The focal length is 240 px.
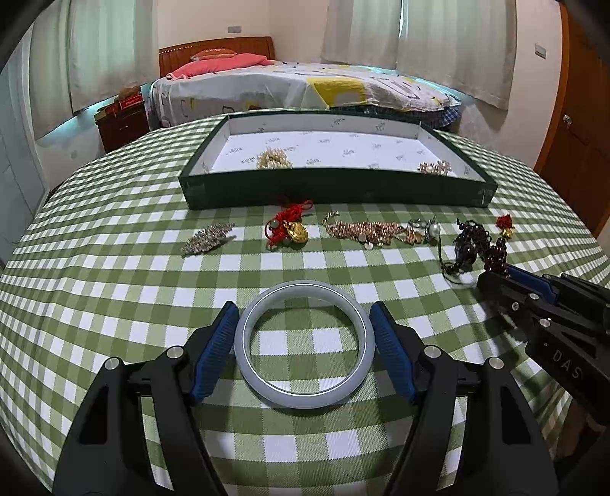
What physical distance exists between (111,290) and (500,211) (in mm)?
413

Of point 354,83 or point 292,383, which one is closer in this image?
point 292,383

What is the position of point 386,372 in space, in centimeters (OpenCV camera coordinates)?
(4.2, 6.6, 10.5)

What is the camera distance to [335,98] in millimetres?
540

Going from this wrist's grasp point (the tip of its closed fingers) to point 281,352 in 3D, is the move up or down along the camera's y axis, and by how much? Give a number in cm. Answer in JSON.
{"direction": "down", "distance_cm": 2.1}

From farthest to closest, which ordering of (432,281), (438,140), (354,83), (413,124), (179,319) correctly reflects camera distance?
(354,83)
(413,124)
(438,140)
(432,281)
(179,319)

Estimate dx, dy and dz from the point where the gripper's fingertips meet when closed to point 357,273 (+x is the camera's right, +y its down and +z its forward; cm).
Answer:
(3.4, -1.7, 2.2)

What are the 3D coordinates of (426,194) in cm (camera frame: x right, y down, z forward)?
(11.8, -5.0, 20.3)

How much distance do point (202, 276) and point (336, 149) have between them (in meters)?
0.24

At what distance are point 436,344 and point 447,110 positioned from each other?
5.311 ft

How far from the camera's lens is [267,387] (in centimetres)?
9.1

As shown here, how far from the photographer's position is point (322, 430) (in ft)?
0.28

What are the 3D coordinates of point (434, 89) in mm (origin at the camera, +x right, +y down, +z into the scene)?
(887, -1081, 1167)

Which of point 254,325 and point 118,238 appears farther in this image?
point 118,238

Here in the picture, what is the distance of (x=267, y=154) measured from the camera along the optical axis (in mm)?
237

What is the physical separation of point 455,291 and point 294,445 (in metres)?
0.14

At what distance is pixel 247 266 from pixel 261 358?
0.06m

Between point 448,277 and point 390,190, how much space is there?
0.09 metres

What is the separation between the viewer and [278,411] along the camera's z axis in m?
0.09

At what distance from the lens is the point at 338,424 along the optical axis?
0.284 feet

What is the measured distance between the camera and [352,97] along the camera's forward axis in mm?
570

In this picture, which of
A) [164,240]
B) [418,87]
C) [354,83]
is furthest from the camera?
[418,87]

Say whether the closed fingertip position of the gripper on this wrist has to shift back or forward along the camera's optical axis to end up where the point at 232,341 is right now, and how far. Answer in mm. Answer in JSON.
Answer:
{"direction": "back", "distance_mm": 28}

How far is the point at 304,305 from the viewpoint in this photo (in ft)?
0.44

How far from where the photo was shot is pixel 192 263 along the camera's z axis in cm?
15.3

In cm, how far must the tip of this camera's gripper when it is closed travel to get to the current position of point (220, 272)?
6.1

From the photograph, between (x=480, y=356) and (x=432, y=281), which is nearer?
(x=480, y=356)
